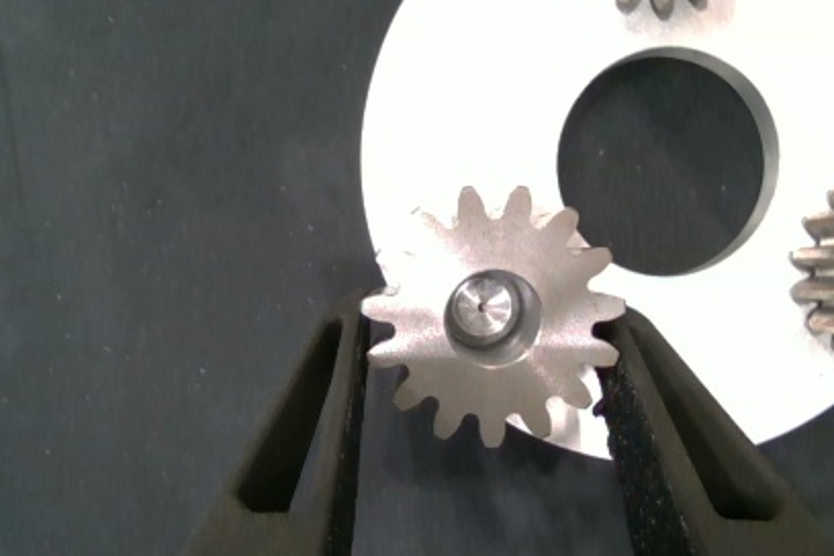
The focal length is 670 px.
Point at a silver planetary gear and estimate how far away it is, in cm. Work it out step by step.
Pixel: (491, 307)
Edges: (416, 403), (578, 224)
Apparent span = sqrt((578 - 416)**2 + (403 - 224)**2) = 241 px
Physical span ~ 3.8 cm
Distance = focal length * physical span / apparent span = 670 * 3.8 / 241 = 10.6 cm
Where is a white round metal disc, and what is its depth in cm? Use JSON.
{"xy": [826, 41], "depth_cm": 14.5}
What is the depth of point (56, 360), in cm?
15.7
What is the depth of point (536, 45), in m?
0.145
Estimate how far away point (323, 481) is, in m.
0.080
